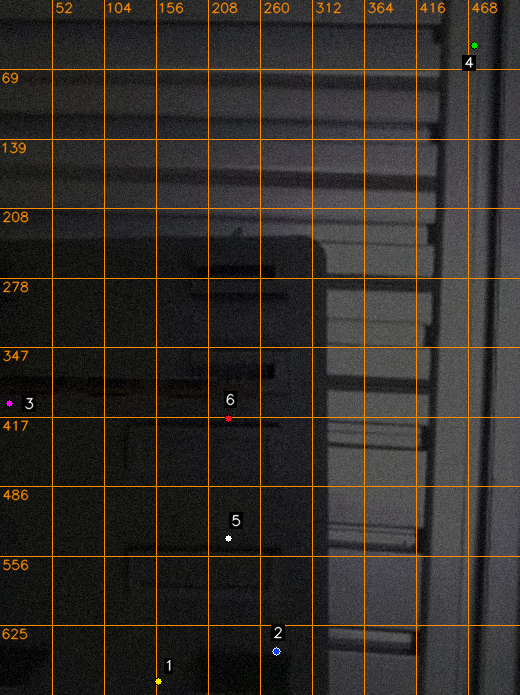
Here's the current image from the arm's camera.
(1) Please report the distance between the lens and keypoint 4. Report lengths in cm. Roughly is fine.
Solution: 33 centimetres
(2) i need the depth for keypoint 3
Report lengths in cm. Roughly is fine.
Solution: 32 centimetres
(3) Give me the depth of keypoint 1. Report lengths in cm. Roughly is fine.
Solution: 32 centimetres
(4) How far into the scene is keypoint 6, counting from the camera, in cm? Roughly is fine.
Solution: 32 centimetres
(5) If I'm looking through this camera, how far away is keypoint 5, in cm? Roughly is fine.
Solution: 32 centimetres
